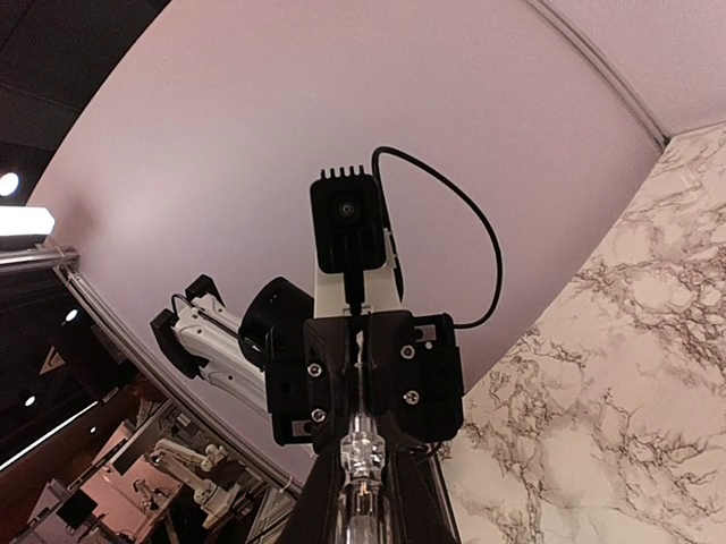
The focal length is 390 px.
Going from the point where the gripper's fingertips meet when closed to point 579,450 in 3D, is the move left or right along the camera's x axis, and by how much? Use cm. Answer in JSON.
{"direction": "right", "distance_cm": 21.7}

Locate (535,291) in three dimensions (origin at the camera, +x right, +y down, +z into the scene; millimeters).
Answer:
(326, 41, 650)

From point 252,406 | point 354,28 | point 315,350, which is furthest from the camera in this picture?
point 354,28

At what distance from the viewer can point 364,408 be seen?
10.9 cm

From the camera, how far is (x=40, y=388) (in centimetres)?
341.2

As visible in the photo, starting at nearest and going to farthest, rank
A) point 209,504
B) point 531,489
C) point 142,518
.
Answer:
point 531,489 < point 209,504 < point 142,518

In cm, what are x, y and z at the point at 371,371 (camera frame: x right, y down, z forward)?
(0.5, 3.1, 11.7)

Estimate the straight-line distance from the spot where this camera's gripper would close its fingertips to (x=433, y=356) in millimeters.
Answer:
104

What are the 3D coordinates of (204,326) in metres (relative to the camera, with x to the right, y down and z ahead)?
(-0.162, 0.063, 0.400)

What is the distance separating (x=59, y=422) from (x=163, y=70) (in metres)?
5.29

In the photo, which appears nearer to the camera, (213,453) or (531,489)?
(531,489)

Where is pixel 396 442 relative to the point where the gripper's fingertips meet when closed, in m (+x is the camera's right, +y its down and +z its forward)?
(0.015, 0.020, 0.056)

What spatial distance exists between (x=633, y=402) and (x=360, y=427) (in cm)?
33.8

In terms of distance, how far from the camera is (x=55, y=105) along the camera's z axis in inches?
76.48

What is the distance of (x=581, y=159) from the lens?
2.052 feet

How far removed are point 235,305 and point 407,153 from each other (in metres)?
0.40

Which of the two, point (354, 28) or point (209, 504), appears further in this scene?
point (209, 504)

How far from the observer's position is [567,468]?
1.001ft

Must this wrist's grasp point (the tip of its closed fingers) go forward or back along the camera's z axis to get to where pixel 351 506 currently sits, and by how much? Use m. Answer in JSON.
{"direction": "back", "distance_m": 0.017}

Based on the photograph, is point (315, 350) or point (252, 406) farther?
point (252, 406)

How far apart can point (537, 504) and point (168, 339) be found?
16.99 inches

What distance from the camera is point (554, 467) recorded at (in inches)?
12.70

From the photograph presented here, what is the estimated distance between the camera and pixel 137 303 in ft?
2.23

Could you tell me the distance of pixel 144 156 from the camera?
0.65m

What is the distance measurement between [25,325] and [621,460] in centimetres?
422.7

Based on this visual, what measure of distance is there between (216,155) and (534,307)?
63.3 cm

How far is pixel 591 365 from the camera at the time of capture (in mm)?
389
